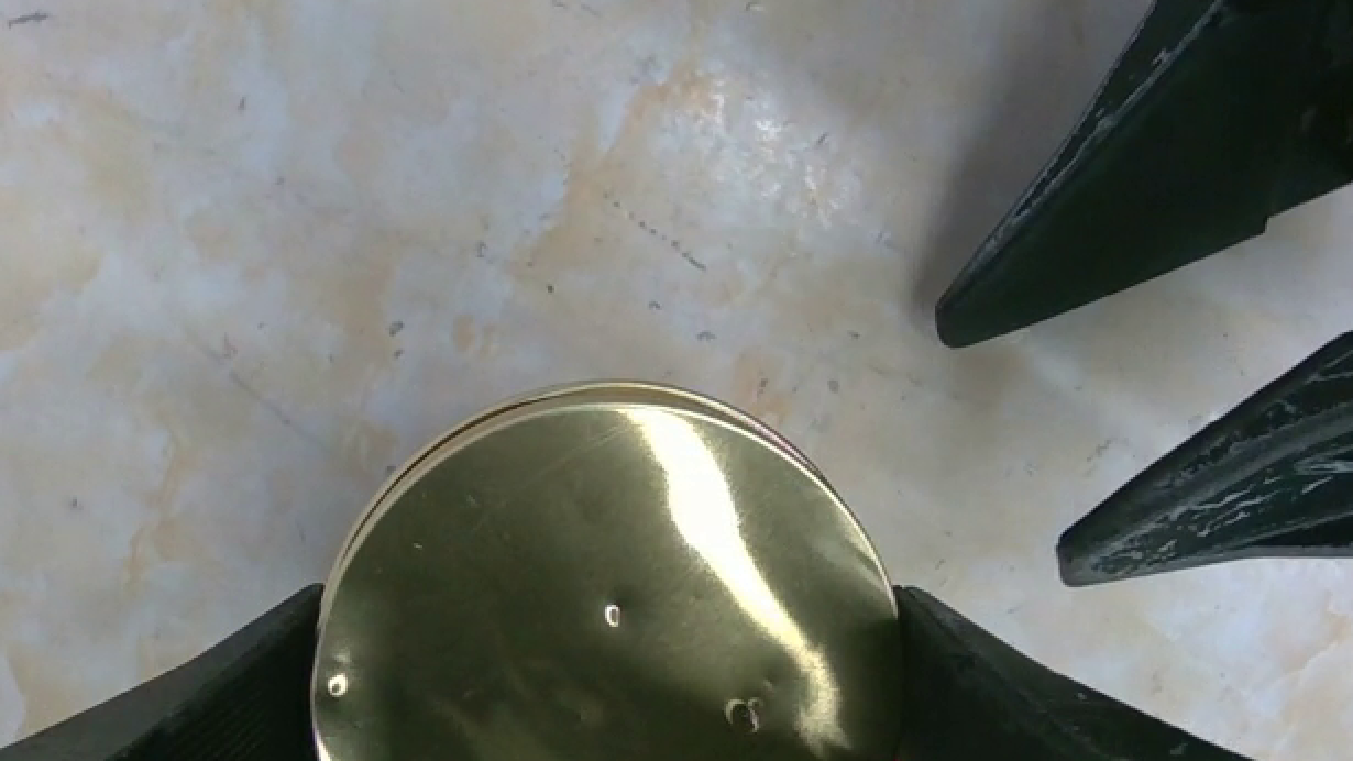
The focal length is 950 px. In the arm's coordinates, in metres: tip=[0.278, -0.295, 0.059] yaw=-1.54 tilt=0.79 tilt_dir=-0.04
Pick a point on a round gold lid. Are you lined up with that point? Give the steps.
Round gold lid: at (608, 671)
Spot straight below the gripper: (613, 614)
Gap right in the image ≈ -0.002 m
Gap up in the image ≈ -0.003 m
Image right, in the arm's axes = (cos(yaw), sin(yaw)) = (cos(-1.54), sin(-1.54)) = (0.031, -1.000)
Image up, in the arm's axes = (-sin(yaw), cos(yaw)) = (1.000, 0.031)
Move = gap right · image right + gap up · image up = -0.002 · (0.031, -1.000) + (-0.003) · (1.000, 0.031) = (-0.003, 0.002) m
New position = tip + move = (0.278, -0.295) + (-0.003, 0.002) = (0.275, -0.293) m
Length of the move = √((-0.003)² + 0.002²) = 0.004 m
Lined up (within 0.02 m)? 0.004 < 0.02, so yes
